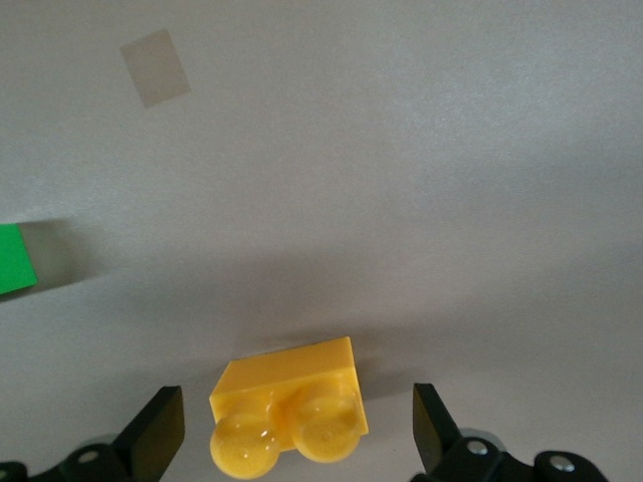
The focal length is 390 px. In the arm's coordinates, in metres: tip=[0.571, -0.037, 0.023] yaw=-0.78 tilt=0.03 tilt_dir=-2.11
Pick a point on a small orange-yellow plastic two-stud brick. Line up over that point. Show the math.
Small orange-yellow plastic two-stud brick: pixel (291, 399)
Going straight down, the gripper lands at: (300, 392)
Error right in the image ≈ -0.003 m
Error up in the image ≈ -0.001 m
Image right, in the arm's axes = (cos(yaw), sin(yaw)) = (cos(-0.78), sin(-0.78)) = (0.711, -0.703)
Image up, in the arm's axes = (-sin(yaw), cos(yaw)) = (0.703, 0.711)
Move = error right · image right + error up · image up = -0.003 · (0.711, -0.703) + (-0.001) · (0.703, 0.711) = (-0.003, 0.001) m
New position = tip + move = (0.571, -0.037) + (-0.003, 0.001) = (0.568, -0.036) m
Length of the move = √((-0.003)² + 0.001²) = 0.003 m
Already lined up (within 0.02 m)? 0.003 < 0.02, so yes
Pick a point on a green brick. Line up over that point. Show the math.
Green brick: pixel (16, 268)
Going straight down, the gripper lands at: (300, 392)
Error right in the image ≈ -0.131 m
Error up in the image ≈ 0.053 m
Image right, in the arm's axes = (cos(yaw), sin(yaw)) = (cos(-0.78), sin(-0.78)) = (0.711, -0.703)
Image up, in the arm's axes = (-sin(yaw), cos(yaw)) = (0.703, 0.711)
Move = error right · image right + error up · image up = -0.131 · (0.711, -0.703) + 0.053 · (0.703, 0.711) = (-0.056, 0.130) m
New position = tip + move = (0.571, -0.037) + (-0.056, 0.130) = (0.515, 0.093) m
Length of the move = √((-0.056)² + 0.130²) = 0.142 m
Already lined up (within 0.02 m)? 0.142 ≥ 0.02, so no
